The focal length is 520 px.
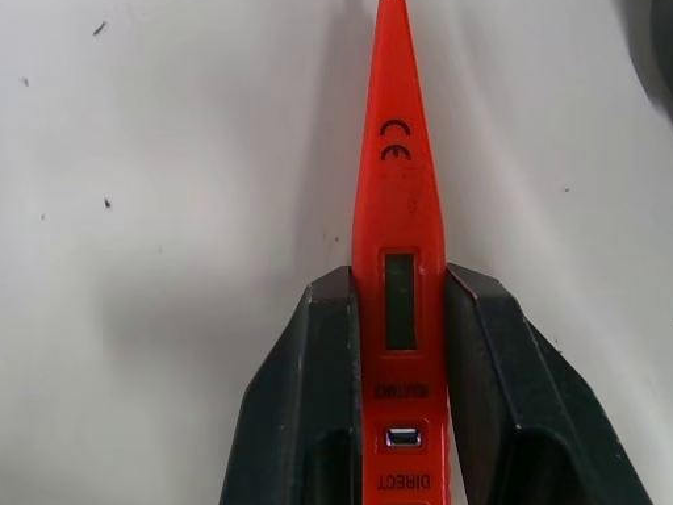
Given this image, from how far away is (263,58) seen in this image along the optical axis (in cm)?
10.2

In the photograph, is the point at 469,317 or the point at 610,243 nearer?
the point at 469,317

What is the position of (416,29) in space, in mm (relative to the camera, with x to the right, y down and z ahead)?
(15, -43, 101)

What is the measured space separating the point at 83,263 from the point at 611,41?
0.114 m

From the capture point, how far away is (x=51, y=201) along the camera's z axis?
0.107m

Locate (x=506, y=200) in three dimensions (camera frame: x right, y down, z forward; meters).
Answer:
(0.032, -0.010, 0.098)

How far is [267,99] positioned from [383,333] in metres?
0.050

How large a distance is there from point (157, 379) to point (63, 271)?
29mm

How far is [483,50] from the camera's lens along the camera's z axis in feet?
0.327

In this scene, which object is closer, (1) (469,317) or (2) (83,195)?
(1) (469,317)

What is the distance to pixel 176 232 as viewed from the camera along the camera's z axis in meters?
0.102

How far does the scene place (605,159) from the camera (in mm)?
99

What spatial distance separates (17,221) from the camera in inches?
4.21

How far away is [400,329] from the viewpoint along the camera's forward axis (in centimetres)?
8.8

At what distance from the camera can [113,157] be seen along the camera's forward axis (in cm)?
10.5
